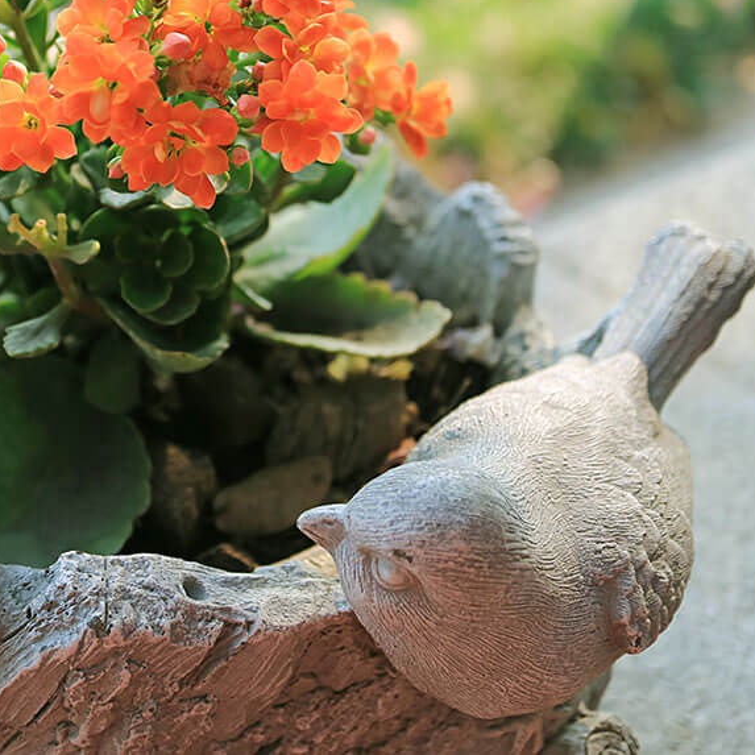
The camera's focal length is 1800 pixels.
**Which one is more distant from the lens: the kalanchoe plant located at x=96, y=194 or the orange flower cluster located at x=107, y=73? Use a full sentence.**
Between the kalanchoe plant located at x=96, y=194 and the orange flower cluster located at x=107, y=73, the one lying at greater depth is the kalanchoe plant.

**Pick the farther one: the bird figurine located at x=544, y=505 or the green leaf located at x=32, y=467. Use a full sentence.**
Of the bird figurine located at x=544, y=505 and the green leaf located at x=32, y=467, the one with the larger depth is the green leaf.

**what's the real distance the green leaf located at x=32, y=467 to the bird figurine located at x=544, y=505
Answer in millimeters. Roughly is fine. Use a full sentence.**
distance from the green leaf located at x=32, y=467 to the bird figurine located at x=544, y=505 is roughly 127 millimeters

**Between the point at x=116, y=497 and the point at x=131, y=104, which is at greater depth? Use a full sentence.**
Of the point at x=116, y=497 and the point at x=131, y=104, the camera is farther from the point at x=116, y=497.

**Looking at this photo, is the point at x=108, y=19 or the point at x=182, y=251 farther from where the picture was taken? Use a full sentence.**
Of the point at x=108, y=19 and the point at x=182, y=251, the one sitting further away is the point at x=182, y=251.

